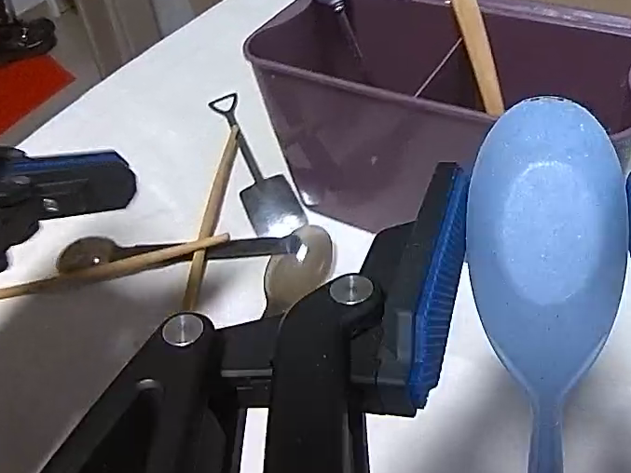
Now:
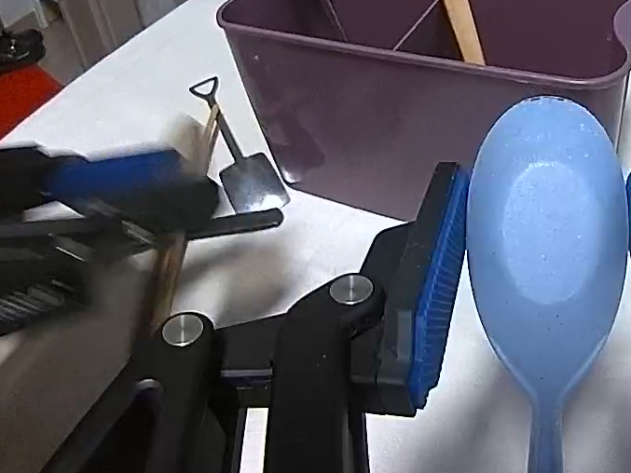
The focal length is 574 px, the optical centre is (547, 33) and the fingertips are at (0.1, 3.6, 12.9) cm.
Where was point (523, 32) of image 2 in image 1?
[540, 76]
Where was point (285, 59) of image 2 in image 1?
[309, 90]
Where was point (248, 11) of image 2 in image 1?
[274, 45]
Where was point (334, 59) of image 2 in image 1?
[358, 98]
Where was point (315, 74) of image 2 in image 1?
[336, 101]
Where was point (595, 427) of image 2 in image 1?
[595, 432]
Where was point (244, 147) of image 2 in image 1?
[264, 168]
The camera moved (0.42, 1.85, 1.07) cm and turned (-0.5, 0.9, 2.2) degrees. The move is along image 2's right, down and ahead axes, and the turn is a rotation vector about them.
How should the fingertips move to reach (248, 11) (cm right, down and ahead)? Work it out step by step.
In image 1: (274, 45)
Lens distortion: too large to triangulate
Depth ~ 25.4 cm
Right of the camera ~ -14.7 cm
Down from the camera ~ -1.0 cm
Offset = (right, down, depth) - fingertips = (-14.7, -1.0, 25.4) - (0.1, 3.6, 12.9) = (-14.8, -4.6, 12.5) cm
Between the fingers? no
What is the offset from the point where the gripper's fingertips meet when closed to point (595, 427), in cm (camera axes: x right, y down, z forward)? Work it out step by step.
In image 1: (595, 432)
Lens distortion: too large to triangulate
Depth ~ 17.8 cm
Right of the camera ~ 1.8 cm
Down from the camera ~ 14.9 cm
Offset = (right, down, depth) - fingertips = (1.8, 14.9, 17.8) - (0.1, 3.6, 12.9) = (1.7, 11.3, 4.9) cm
Between the fingers? no
